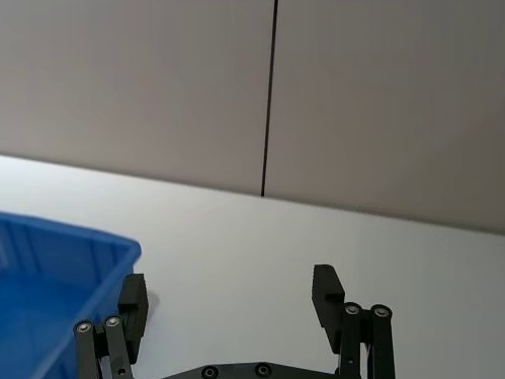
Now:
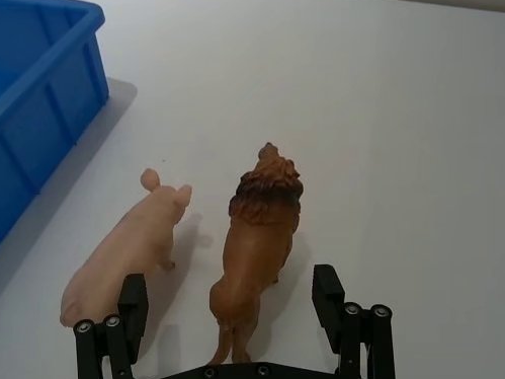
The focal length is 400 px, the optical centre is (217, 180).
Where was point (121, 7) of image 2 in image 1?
[147, 217]
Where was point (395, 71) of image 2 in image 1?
[369, 283]
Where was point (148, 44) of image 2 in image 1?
[168, 253]
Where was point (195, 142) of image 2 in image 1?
[207, 352]
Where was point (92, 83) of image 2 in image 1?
hidden
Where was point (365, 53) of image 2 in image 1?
[345, 265]
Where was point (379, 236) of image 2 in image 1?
out of view
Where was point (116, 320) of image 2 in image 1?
on the gripper
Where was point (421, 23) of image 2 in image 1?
[388, 237]
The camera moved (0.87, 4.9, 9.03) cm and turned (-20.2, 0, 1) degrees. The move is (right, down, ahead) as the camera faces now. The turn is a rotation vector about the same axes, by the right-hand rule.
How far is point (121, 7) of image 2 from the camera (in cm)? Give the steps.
Same point in image 1: (147, 217)
Lens distortion: small
Corrected for the turn = (147, 217) rotated by (20.2, 0, -1) degrees = (144, 75)
Disparity in y = 75 − 7 = 68 px
Pixels from centre = 75 − 180 = -105 px
Depth = (focal length × move down − pixels from centre × move ahead) ÷ disparity = (400 × 4.9 − (-105) × 9.03) ÷ 68 = (1960 − (-948.15)) ÷ 68 = 2908.15 ÷ 68 = 42.8 cm
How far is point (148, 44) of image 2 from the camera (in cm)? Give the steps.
Same point in image 1: (168, 253)
Lens distortion: small
Corrected for the turn = (168, 253) rotated by (20.2, 0, -1) degrees = (168, 111)
Disparity in y = 111 − 44 = 67 px
Pixels from centre = 111 − 180 = -69 px
Depth = (focal length × move down − pixels from centre × move ahead) ÷ disparity = (400 × 4.9 − (-69) × 9.03) ÷ 67 = (1960 − (-623.07)) ÷ 67 = 2583.07 ÷ 67 = 38.6 cm
